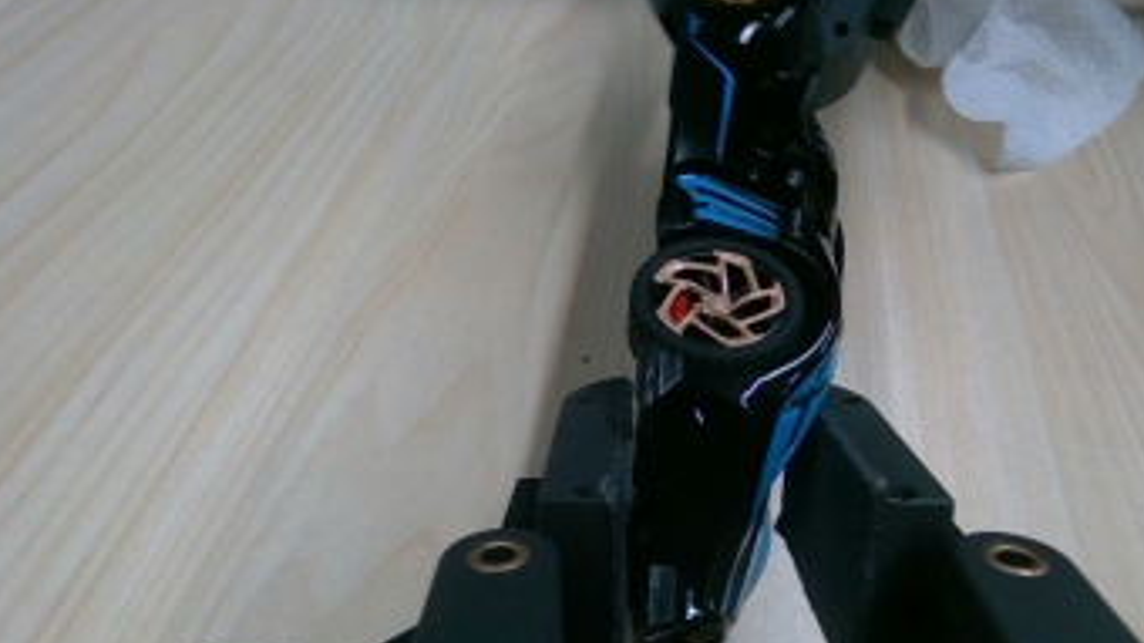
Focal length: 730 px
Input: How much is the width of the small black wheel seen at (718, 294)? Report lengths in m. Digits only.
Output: 0.020
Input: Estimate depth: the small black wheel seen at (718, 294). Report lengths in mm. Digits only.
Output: 86
